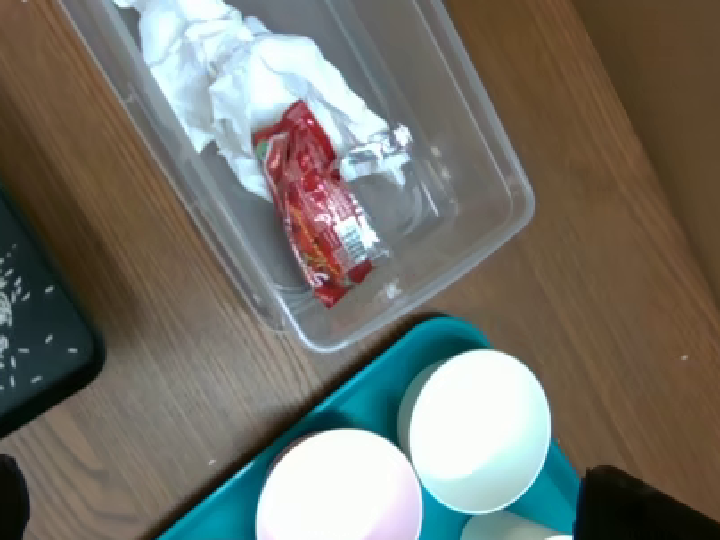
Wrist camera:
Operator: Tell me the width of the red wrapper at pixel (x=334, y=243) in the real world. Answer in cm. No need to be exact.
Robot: 5 cm
